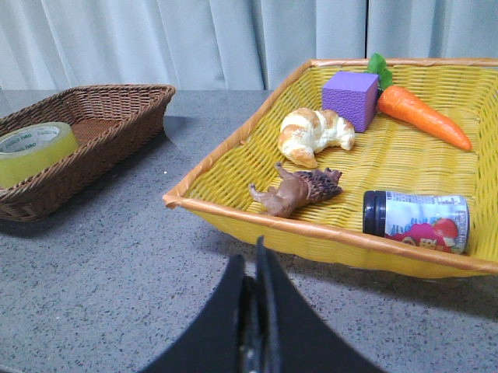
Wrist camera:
Given that the carrot won't move, must the brown toy animal go left or right to reach it?
Answer:
Right.
If the robot picked up the croissant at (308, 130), would it need to carry it left or right to reach the yellow basket at (393, 157)?
Answer:
Right.
Toward the brown toy animal in the image: is the purple block at (350, 92) moved up or down?
Answer:
Down.
